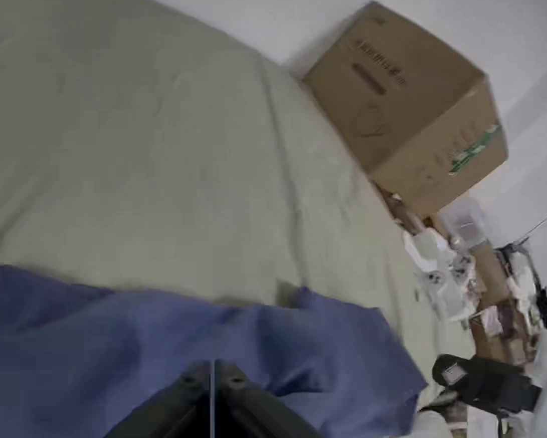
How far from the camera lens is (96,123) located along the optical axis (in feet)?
0.813

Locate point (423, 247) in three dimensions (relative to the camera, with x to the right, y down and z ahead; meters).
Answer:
(0.475, 0.076, 0.830)

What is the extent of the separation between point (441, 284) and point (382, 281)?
33.4cm

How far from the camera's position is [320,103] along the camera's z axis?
3.579 ft

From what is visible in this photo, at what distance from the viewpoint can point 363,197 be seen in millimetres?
669

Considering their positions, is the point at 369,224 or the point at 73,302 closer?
the point at 73,302

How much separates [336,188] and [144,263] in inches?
17.52

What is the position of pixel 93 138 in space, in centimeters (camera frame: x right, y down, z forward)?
(-17.2, -8.5, 23.5)

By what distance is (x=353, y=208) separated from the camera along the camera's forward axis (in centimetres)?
57.9

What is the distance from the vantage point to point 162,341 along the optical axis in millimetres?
168

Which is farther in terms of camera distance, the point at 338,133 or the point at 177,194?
the point at 338,133

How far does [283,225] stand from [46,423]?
317 millimetres

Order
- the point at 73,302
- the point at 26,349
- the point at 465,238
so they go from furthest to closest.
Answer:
the point at 465,238 > the point at 73,302 > the point at 26,349

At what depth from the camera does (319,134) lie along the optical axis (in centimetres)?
75.2

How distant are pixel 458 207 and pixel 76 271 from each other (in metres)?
1.490

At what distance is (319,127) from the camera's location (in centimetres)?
80.0

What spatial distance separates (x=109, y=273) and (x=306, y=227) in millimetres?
275

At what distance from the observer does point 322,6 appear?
3.031ft

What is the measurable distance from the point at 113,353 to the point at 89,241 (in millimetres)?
86

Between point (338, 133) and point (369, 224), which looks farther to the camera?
point (338, 133)

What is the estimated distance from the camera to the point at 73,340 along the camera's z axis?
0.129m

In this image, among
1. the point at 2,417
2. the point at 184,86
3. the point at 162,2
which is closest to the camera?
the point at 2,417

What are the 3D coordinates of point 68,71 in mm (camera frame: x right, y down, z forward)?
(-243, -197, 265)
